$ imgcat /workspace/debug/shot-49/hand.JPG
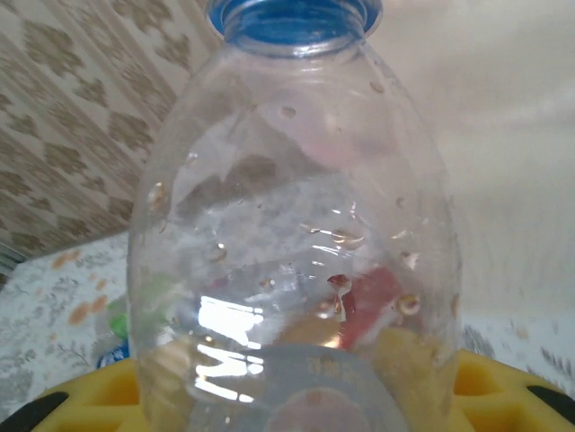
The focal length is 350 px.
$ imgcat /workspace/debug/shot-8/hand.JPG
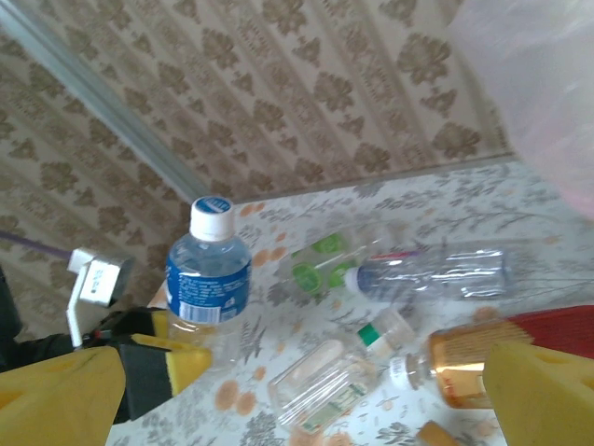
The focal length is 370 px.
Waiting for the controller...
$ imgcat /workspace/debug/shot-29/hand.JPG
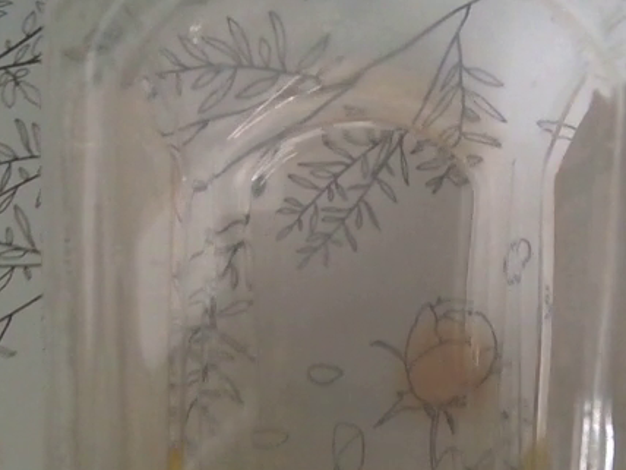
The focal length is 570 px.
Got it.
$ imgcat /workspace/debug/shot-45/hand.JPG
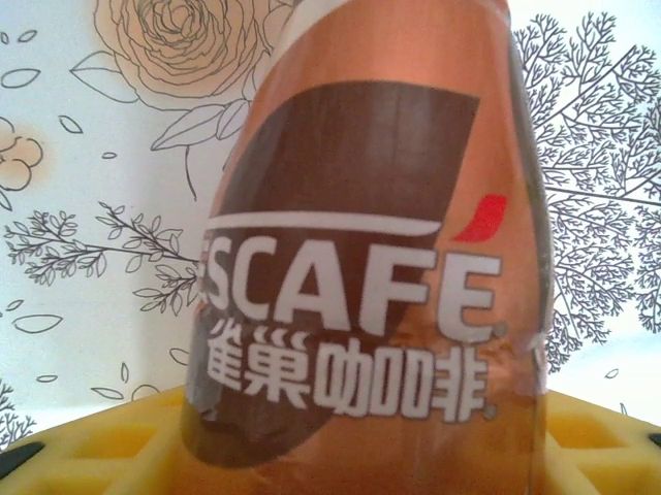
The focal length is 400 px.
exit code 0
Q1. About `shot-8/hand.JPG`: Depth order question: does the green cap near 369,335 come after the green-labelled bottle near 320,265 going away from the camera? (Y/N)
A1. N.

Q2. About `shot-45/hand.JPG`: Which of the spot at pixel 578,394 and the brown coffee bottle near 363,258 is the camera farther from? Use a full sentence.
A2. Looking at the spot at pixel 578,394 and the brown coffee bottle near 363,258, the one further back is the spot at pixel 578,394.

